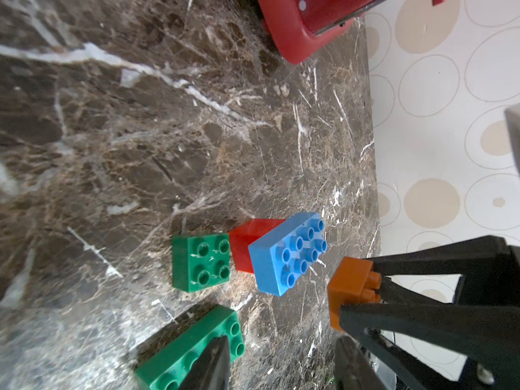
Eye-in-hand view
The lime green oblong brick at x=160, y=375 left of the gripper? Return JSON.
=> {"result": true}
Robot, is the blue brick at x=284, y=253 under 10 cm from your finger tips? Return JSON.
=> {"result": true}
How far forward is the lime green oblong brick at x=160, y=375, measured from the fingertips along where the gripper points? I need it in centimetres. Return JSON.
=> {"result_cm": 1.7}
